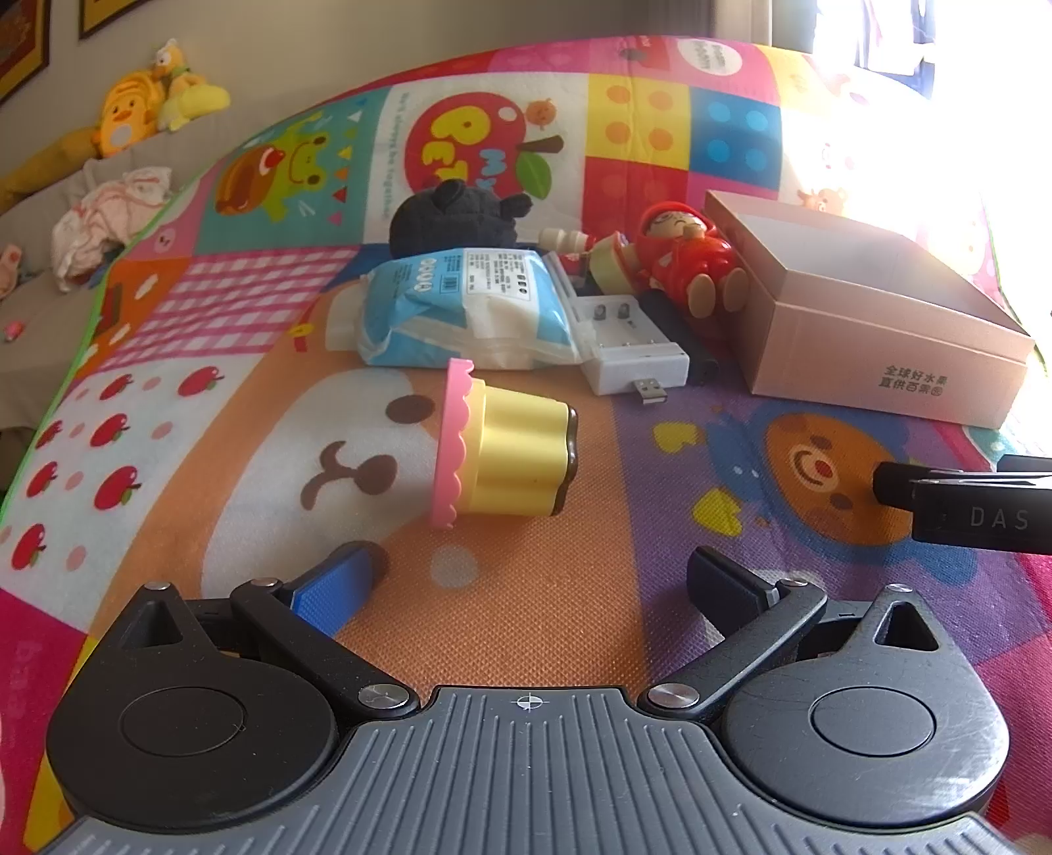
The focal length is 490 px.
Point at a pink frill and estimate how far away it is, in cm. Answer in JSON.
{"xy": [450, 455], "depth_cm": 13.5}
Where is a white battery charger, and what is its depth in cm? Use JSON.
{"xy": [632, 349], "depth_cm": 22.8}
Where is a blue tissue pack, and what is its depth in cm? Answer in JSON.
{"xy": [461, 310], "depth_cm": 21.8}
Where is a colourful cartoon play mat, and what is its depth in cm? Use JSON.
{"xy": [559, 612], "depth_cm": 14.2}
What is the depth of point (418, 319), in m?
0.224
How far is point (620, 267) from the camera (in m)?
0.276
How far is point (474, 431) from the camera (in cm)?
13.8
